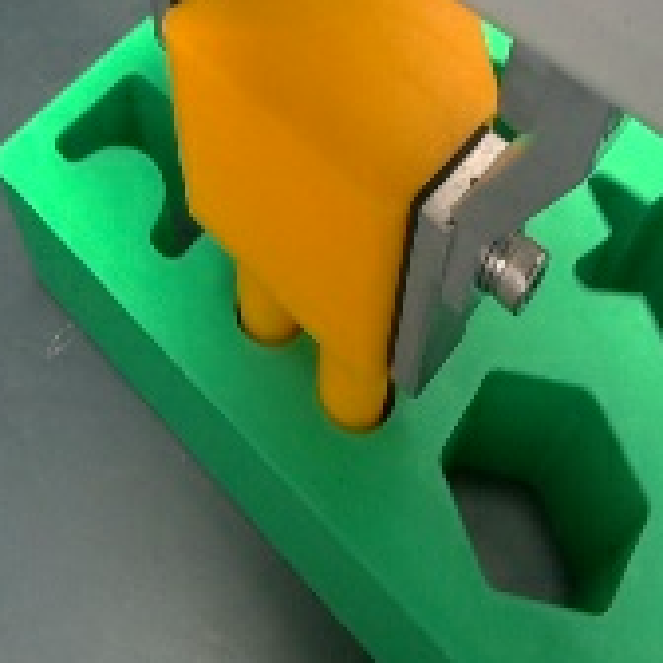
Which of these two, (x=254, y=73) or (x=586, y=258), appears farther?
(x=586, y=258)

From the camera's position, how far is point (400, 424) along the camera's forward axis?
165mm

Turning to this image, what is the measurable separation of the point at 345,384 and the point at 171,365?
0.171 feet

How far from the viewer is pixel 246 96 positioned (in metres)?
0.126

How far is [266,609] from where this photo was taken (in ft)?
0.624

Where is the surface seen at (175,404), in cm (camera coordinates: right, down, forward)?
(-5.0, 1.7, 19.2)

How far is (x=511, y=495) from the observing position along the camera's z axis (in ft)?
0.697

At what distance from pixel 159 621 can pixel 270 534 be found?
40 mm

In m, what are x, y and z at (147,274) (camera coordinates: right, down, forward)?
(-0.055, -0.013, 0.181)

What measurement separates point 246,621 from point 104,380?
3.34 inches

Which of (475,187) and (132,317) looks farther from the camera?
(132,317)

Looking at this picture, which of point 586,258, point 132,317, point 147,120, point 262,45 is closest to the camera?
point 262,45

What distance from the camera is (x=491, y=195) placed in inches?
4.21

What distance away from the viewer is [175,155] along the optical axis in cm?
23.6

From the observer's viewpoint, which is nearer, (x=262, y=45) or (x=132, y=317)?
(x=262, y=45)

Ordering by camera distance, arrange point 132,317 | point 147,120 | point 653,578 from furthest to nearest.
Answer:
point 147,120
point 132,317
point 653,578

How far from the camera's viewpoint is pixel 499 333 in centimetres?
18.0

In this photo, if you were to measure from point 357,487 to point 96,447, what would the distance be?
10.2cm

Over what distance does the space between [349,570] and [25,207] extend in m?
0.135

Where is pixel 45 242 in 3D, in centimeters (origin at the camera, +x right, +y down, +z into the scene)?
(-9.7, -2.3, 20.3)

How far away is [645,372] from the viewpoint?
0.178 metres

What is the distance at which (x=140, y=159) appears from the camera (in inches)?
7.92

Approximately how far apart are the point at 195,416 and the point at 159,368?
0.016 m
